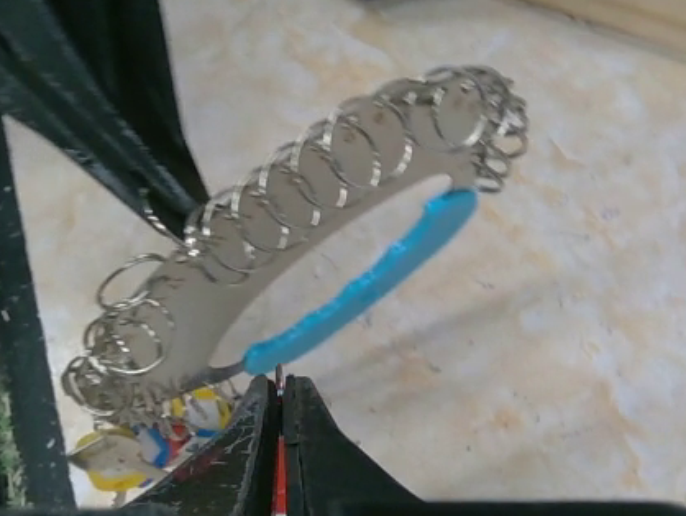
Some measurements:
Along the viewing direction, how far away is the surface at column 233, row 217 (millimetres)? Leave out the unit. 160
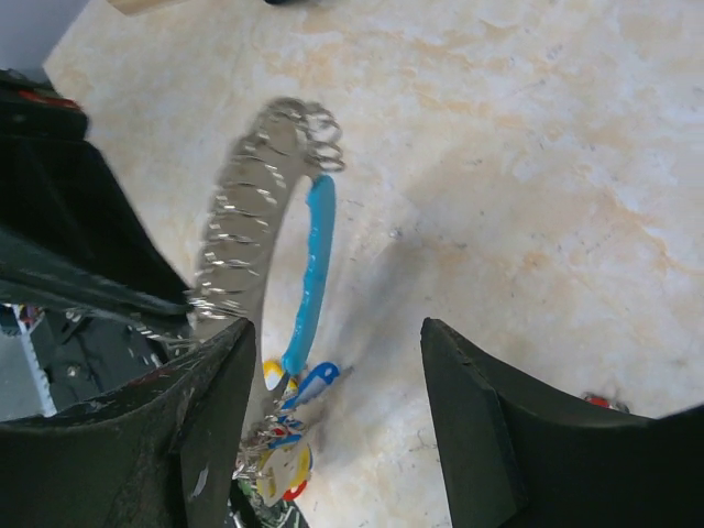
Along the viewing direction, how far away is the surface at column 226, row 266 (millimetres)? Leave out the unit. 141
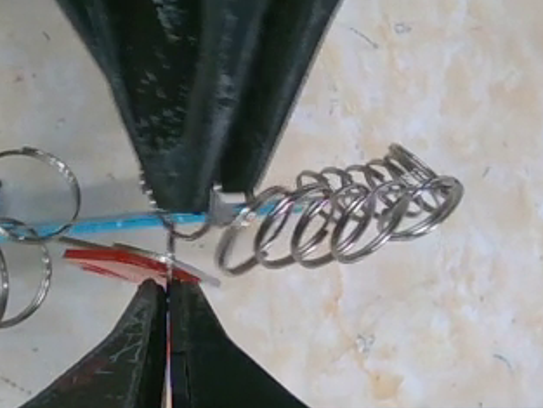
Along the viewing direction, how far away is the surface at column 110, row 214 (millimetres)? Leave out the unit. 260
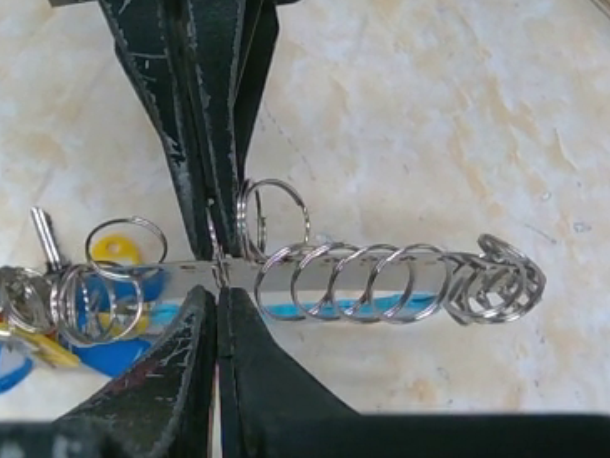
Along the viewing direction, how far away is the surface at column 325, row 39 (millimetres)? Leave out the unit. 355
